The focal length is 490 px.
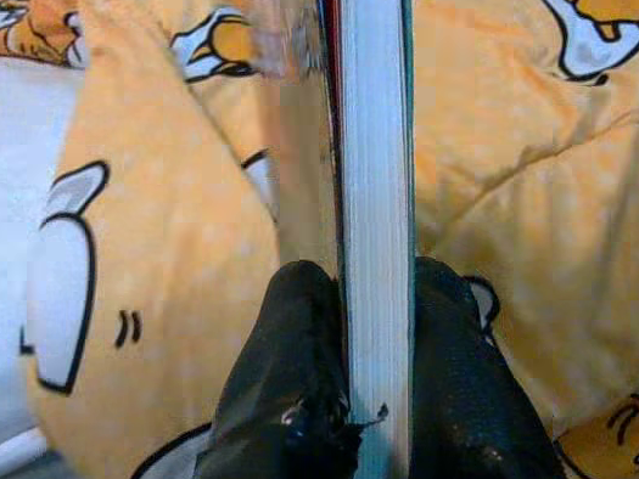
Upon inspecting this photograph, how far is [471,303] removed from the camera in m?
0.078

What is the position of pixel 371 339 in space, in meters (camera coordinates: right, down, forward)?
(0.007, 0.014, 0.067)

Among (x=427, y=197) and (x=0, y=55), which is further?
(x=0, y=55)

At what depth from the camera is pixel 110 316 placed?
0.294 meters

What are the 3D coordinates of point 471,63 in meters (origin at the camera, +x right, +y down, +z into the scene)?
(0.126, -0.146, 0.408)

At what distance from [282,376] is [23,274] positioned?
1.115 ft

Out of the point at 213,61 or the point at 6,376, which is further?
the point at 213,61

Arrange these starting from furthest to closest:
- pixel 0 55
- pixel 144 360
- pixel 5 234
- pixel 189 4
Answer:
1. pixel 0 55
2. pixel 189 4
3. pixel 5 234
4. pixel 144 360

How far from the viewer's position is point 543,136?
347mm

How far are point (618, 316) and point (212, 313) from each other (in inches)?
10.97

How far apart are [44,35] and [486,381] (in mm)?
622

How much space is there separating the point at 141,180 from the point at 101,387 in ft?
0.435

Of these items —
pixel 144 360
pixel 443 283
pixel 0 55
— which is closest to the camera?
pixel 443 283

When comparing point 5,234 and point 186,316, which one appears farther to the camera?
point 5,234

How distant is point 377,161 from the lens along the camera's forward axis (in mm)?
66

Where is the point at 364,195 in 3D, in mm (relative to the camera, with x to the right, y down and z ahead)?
(6, -6, 67)

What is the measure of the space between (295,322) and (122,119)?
344mm

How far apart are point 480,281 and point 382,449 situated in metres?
0.274

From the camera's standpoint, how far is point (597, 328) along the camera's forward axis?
13.21 inches

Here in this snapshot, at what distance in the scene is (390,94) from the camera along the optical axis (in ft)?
0.216

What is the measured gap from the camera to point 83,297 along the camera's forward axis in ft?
0.979

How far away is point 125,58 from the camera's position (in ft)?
1.341

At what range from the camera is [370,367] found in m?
0.067
